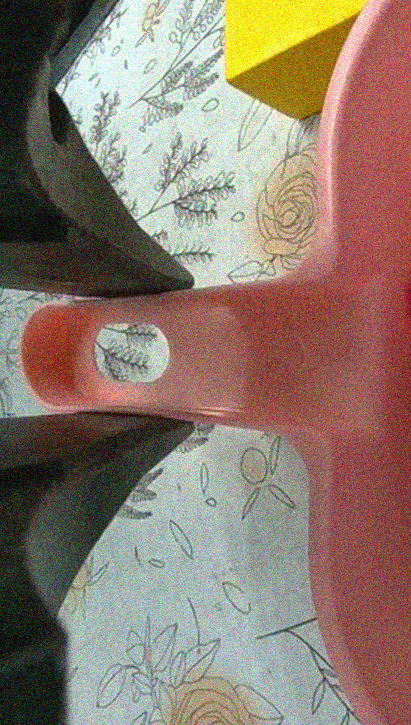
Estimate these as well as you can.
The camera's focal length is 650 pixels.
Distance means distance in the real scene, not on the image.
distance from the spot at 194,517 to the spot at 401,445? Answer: It's about 3 inches.
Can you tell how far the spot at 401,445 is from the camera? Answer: It's 4 inches away.
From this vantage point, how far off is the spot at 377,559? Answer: Maybe 4 inches.
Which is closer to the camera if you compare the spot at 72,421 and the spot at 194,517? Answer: the spot at 72,421
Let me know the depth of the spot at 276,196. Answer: The spot at 276,196 sits about 6 inches away.
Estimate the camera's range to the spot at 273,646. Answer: 6 inches, roughly.
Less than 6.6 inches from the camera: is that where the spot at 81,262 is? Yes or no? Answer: yes
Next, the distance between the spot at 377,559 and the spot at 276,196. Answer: Estimated: 4 inches.
